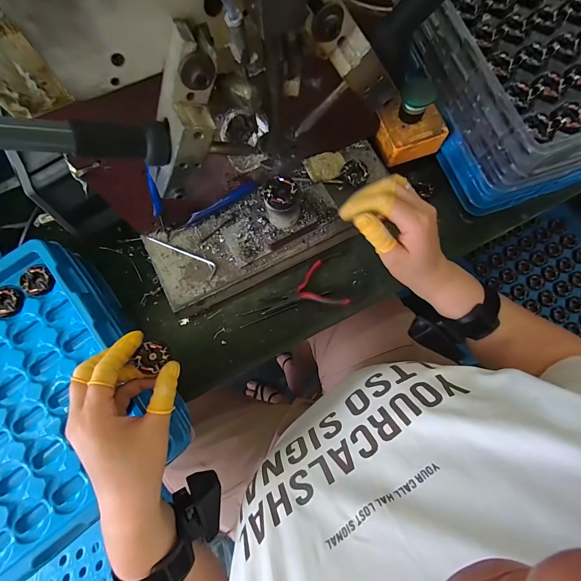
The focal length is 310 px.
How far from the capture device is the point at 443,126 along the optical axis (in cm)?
37.4

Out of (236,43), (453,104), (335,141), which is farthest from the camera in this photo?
(335,141)

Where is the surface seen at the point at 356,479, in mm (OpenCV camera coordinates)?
(52, 148, 246)

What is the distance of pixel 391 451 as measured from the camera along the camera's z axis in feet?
0.82

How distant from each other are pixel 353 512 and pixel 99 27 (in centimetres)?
31.1

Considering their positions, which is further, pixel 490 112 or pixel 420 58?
pixel 420 58

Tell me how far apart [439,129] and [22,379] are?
0.53 meters

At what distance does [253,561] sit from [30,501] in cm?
22.4

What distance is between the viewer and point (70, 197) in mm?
308

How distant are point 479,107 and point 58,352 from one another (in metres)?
0.51

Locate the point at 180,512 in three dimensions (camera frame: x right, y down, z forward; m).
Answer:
(-0.105, 0.212, 0.301)

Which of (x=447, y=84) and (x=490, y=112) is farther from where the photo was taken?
(x=447, y=84)

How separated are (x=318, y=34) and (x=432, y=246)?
0.21 m

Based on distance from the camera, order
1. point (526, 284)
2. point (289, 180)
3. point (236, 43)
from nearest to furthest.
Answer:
point (236, 43), point (289, 180), point (526, 284)

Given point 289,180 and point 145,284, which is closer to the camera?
point 289,180

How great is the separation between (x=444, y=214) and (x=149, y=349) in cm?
40.7

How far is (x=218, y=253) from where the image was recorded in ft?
1.17

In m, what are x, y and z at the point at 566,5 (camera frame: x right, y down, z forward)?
(0.303, -0.313, 0.346)

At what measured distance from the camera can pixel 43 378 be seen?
32.0 centimetres

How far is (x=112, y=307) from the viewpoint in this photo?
1.193 feet

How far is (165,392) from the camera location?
27.1cm

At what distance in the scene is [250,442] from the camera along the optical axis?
53.2cm

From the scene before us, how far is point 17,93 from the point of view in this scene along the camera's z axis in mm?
198
